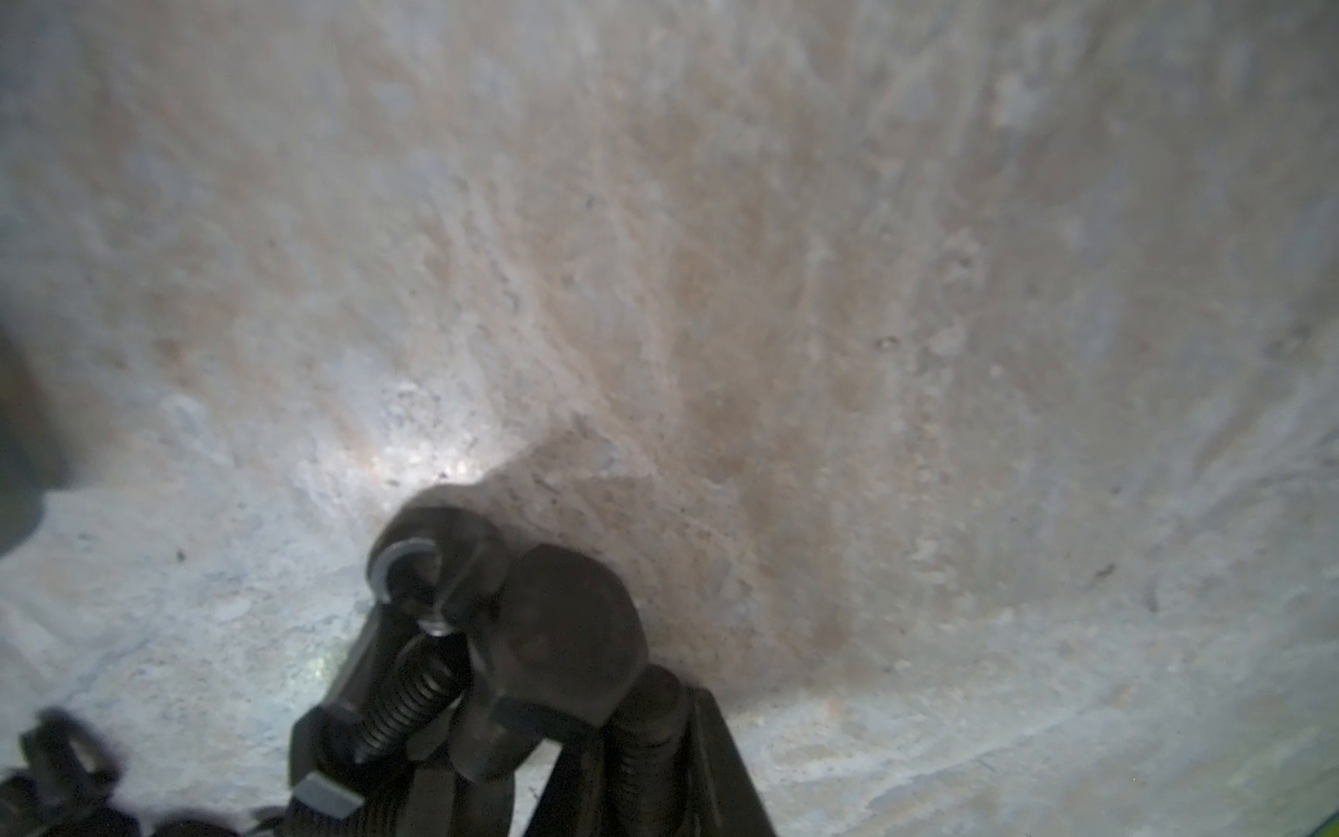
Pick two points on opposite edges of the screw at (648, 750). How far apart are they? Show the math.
Real size ≈ 1.2 cm
Edge pixels: (610, 750), (682, 751)
Apparent size = √((682 − 610)² + (751 − 750)²) = 72 px
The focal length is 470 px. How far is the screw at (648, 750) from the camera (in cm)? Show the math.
Distance = focal length × real size ÷ apparent size = 470 × 1.2 ÷ 72 = 7.8 cm
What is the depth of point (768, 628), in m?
0.09
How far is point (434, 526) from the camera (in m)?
0.07
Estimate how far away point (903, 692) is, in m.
0.10
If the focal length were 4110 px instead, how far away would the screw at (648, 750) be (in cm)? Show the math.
Distance = focal length × real size ÷ apparent size = 4110 × 1.2 ÷ 72 = 68.5 cm
